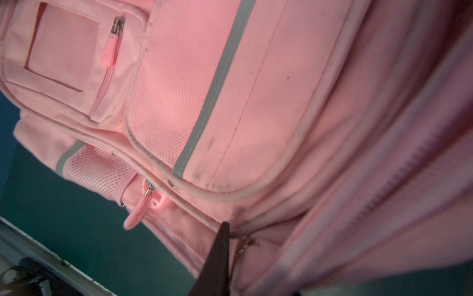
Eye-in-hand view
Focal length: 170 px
**Question:** The pink pulls at (138,214), left or right of the fingertips, and how much?
**Answer:** left 85 mm

**Question:** my fingertips and the small metal slider at (246,244): how far apart?
**Answer:** 7 mm

**Question:** Still short of the pink pulls at (138,214) after the jaws advance 84 mm straight ahead? Return a boolean.
**Answer:** false

